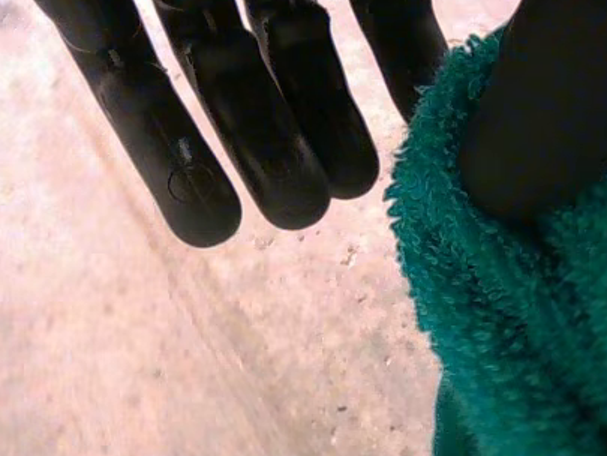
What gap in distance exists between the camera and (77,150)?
69.2cm

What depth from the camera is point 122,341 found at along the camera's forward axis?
59.8 centimetres

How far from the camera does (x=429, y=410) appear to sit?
0.615 m

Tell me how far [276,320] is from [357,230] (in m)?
0.152

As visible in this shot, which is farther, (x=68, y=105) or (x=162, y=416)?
(x=68, y=105)

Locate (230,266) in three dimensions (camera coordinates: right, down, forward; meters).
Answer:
(-0.079, 0.042, 0.657)

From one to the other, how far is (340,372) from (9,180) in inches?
16.09

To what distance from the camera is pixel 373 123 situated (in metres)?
0.795

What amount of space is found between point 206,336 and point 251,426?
102 mm

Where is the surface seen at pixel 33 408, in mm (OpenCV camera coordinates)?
(-243, 164, 555)

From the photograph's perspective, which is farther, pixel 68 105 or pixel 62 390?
pixel 68 105

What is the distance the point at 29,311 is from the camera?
59.6cm

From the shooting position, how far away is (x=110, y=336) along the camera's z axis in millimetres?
598

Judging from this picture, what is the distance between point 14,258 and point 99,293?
9.1 centimetres

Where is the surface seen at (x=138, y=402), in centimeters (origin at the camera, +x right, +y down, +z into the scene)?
(-15.5, 16.6, 57.2)

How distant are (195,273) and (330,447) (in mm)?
230

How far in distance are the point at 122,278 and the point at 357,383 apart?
0.268 meters

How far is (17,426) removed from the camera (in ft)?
1.791

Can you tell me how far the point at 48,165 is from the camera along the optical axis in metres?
0.677

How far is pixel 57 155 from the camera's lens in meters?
0.685
